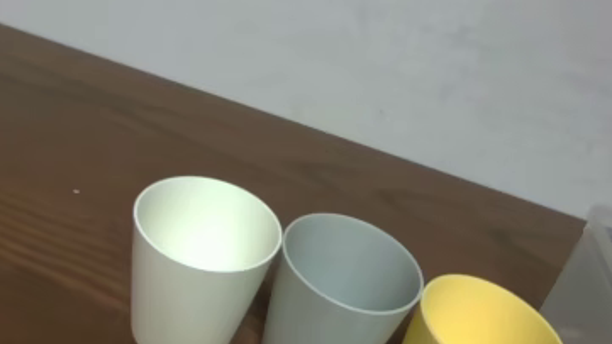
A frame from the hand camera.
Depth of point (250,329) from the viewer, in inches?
13.2 in
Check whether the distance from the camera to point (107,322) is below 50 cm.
Yep
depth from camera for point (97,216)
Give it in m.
0.383 m
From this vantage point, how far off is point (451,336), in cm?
31.3 cm
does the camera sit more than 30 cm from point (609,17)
Yep
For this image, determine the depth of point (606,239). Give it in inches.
14.4 in
